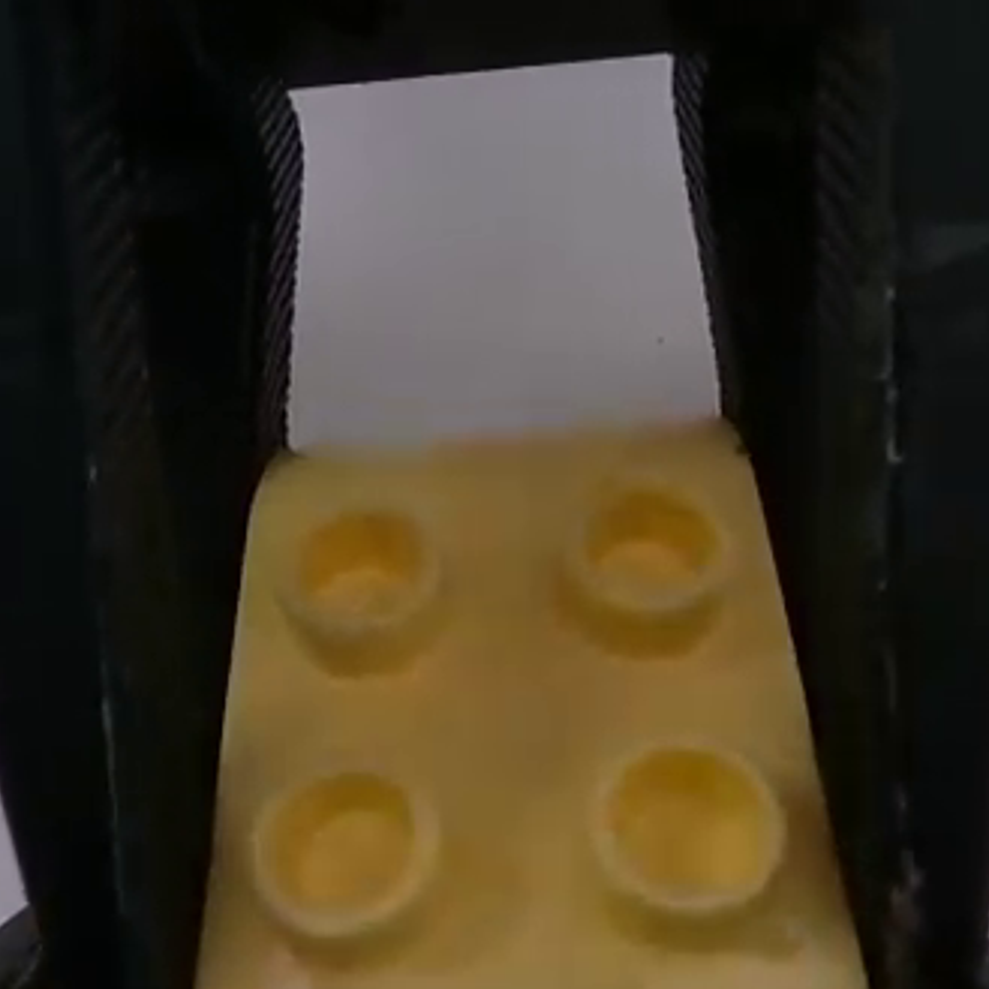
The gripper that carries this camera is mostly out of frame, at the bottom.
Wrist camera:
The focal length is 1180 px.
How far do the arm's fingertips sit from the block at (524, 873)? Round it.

approximately 4 cm

